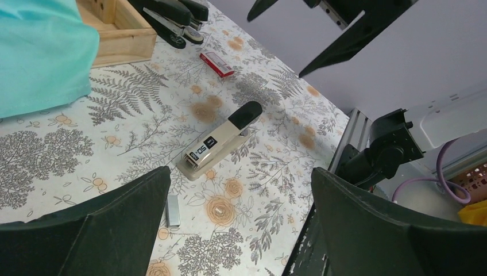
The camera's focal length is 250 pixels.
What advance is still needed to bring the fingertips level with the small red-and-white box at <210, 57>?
37.6 centimeters

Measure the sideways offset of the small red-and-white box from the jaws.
6.9 centimeters left

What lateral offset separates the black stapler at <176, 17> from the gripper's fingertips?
12.9 centimeters left

